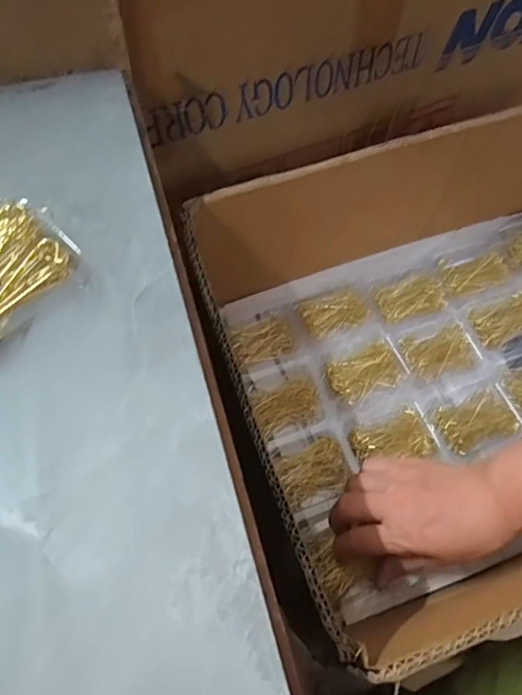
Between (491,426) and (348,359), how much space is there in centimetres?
14.4

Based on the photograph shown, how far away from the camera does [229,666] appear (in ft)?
0.578

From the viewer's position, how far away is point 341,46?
0.444 meters

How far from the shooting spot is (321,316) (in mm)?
523

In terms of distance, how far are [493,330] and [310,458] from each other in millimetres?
239

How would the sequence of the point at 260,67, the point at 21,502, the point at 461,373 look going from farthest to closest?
the point at 461,373 > the point at 260,67 > the point at 21,502

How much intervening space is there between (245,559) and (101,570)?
0.055 m

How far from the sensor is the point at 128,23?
1.158ft

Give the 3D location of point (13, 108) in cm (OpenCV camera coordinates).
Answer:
(-15.3, -14.9, 31.1)

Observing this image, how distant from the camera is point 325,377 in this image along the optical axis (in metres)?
0.490

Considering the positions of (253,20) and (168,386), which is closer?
(168,386)

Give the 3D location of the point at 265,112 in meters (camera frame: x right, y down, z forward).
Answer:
(0.004, -0.215, 0.457)

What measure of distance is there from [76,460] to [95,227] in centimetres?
12.7

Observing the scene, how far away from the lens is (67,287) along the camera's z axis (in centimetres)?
24.6

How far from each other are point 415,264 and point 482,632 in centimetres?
38.8

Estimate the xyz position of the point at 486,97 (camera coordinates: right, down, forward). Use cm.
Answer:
(26.3, -29.1, 58.3)

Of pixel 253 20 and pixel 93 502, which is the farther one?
pixel 253 20

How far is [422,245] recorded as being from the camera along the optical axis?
556 millimetres

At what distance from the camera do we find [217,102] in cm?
42.9

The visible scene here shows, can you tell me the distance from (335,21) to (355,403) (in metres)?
0.337

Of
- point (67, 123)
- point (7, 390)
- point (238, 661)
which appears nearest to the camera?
point (238, 661)

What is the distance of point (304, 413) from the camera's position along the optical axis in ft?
1.557

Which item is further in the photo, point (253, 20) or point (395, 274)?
point (395, 274)
